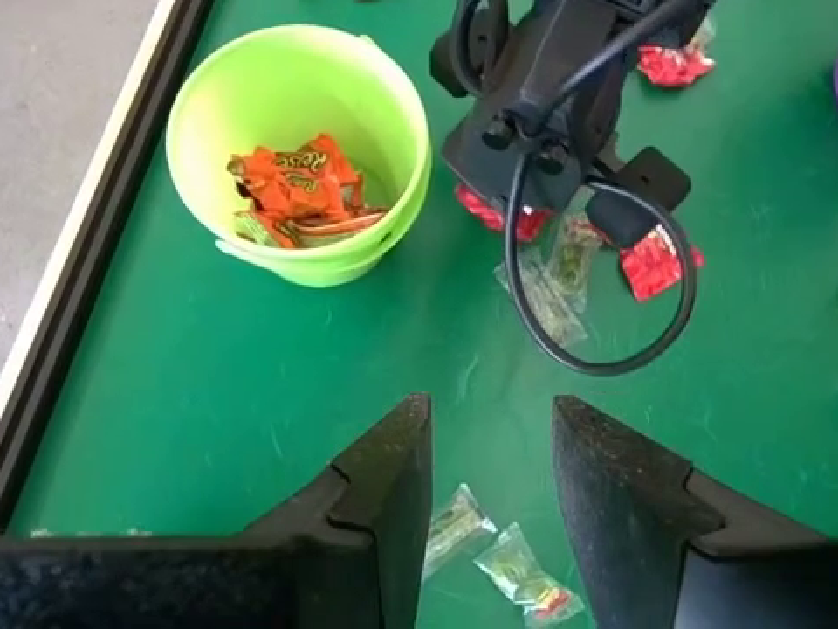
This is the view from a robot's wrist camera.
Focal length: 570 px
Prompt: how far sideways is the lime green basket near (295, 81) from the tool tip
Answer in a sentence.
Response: To be in line with the lime green basket near (295, 81), the fingertips should slide 10.8 centimeters left.

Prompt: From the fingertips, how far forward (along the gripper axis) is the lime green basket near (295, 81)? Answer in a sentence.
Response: In the pointing direction, the distance still to close between the jaws and the lime green basket near (295, 81) is 30.3 centimeters.

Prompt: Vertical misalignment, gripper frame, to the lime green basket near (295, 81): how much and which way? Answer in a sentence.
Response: In end-effector coordinates, the vertical delta from the gripper's pointing axis to the lime green basket near (295, 81) is 7.7 centimeters up.

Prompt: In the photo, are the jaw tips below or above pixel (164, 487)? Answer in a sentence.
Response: In the photo, the jaw tips are above pixel (164, 487).

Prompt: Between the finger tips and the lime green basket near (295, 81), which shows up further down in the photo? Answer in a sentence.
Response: In the photo, the finger tips appear further down.

